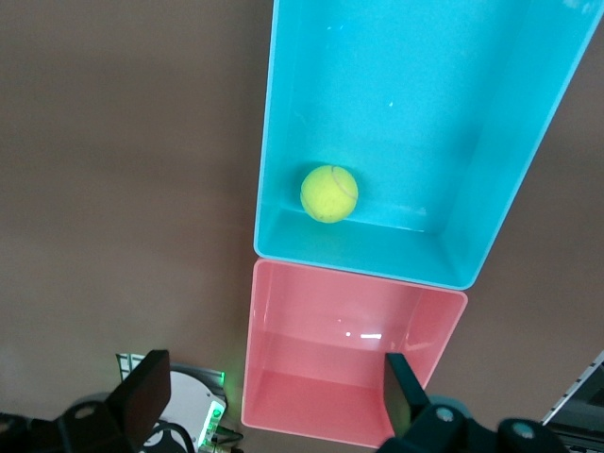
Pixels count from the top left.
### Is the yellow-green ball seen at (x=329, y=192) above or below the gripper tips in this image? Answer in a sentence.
The yellow-green ball seen at (x=329, y=192) appears above the gripper tips in the image.

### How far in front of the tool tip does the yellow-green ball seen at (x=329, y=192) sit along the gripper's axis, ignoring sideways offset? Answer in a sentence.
Looking down the gripper's axis, the fingertips are behind the yellow-green ball seen at (x=329, y=192) by 9.4 inches.

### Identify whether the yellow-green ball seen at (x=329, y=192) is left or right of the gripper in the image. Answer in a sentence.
The yellow-green ball seen at (x=329, y=192) is positioned to the gripper's right.

